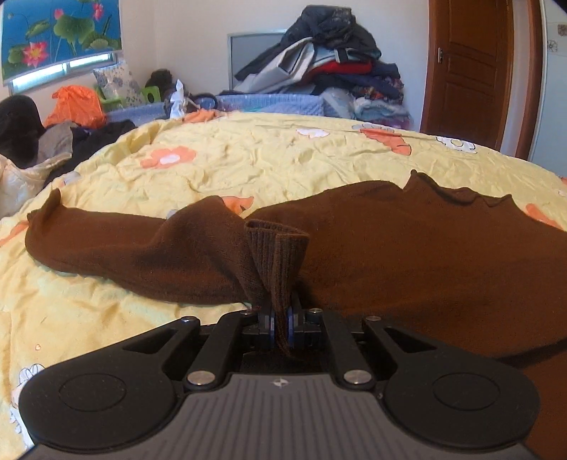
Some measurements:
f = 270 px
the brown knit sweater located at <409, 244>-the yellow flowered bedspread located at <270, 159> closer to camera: brown knit sweater
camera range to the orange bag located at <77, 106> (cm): 92.7
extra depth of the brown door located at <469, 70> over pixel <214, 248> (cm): 139.2
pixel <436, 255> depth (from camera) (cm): 19.8
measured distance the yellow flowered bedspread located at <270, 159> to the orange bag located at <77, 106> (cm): 127.8
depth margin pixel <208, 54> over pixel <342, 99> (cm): 47.1
